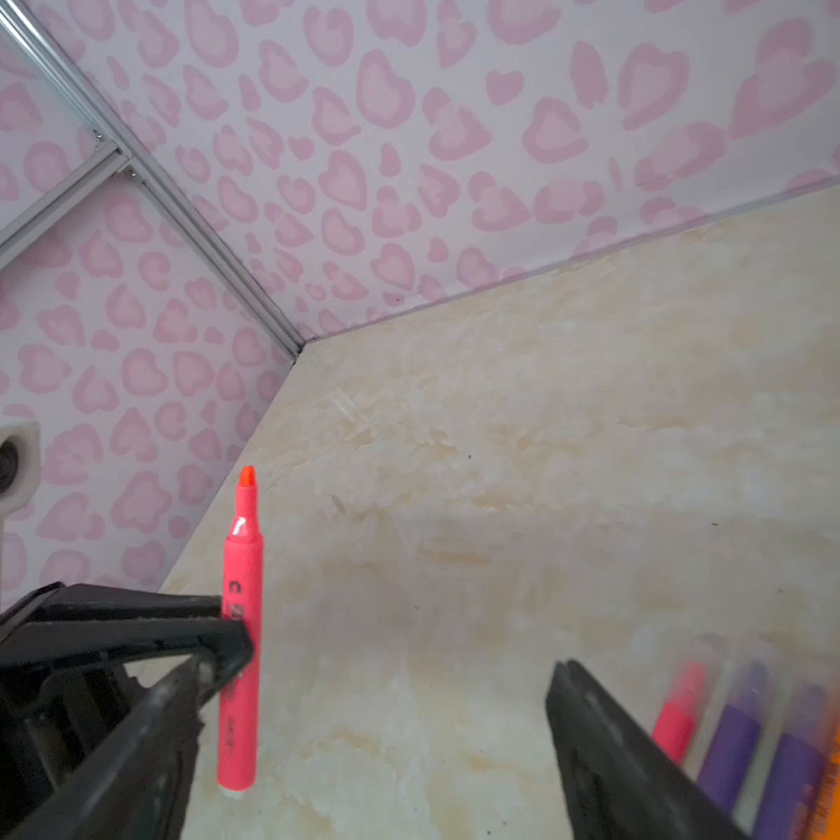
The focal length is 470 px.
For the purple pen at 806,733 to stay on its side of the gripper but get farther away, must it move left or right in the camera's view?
right

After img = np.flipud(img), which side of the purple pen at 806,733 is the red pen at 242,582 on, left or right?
left

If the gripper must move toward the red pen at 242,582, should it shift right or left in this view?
left

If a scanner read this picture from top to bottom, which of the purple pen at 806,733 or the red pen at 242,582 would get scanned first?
the red pen

